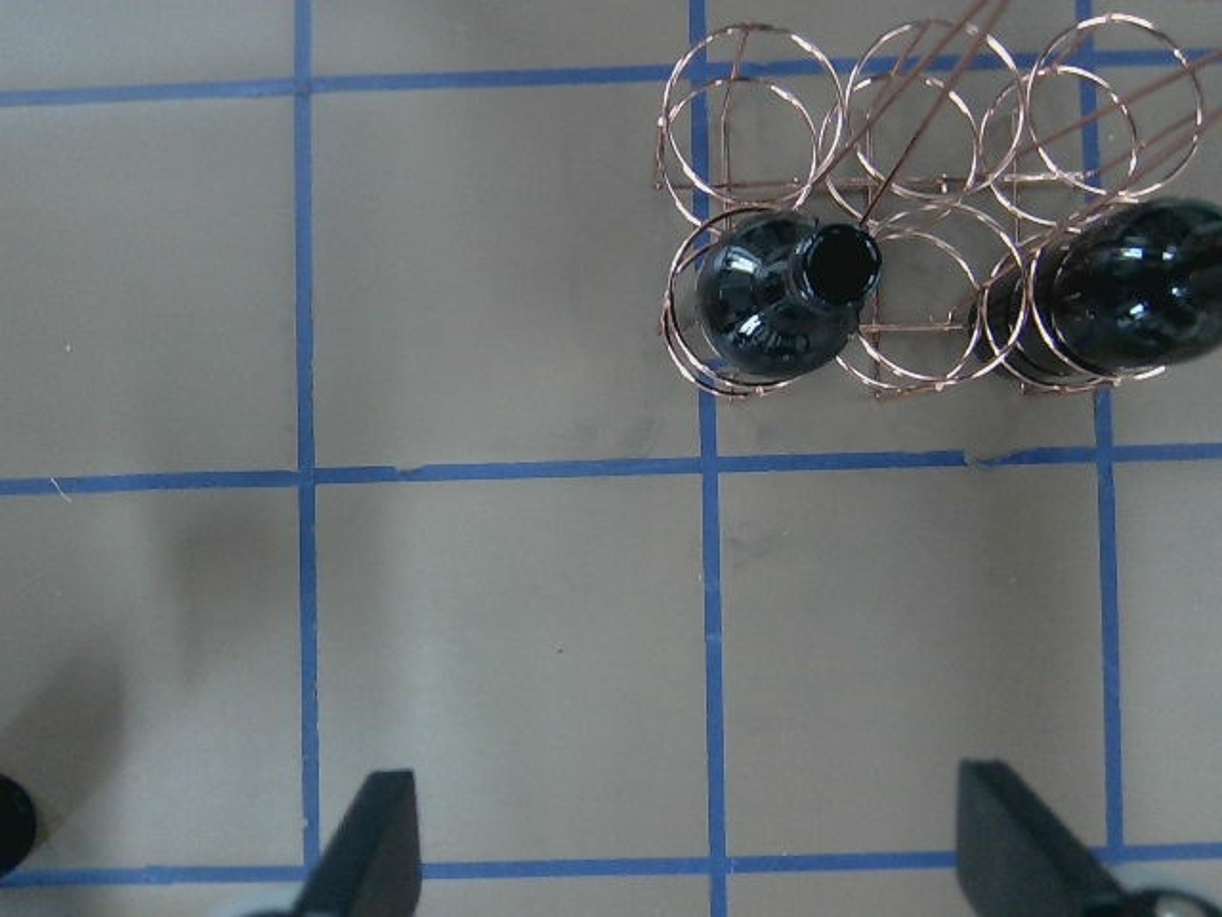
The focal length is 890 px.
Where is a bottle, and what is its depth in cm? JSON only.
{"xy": [1127, 297], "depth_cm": 37.1}
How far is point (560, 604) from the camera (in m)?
0.534
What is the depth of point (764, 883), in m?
0.530
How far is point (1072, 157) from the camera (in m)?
0.533
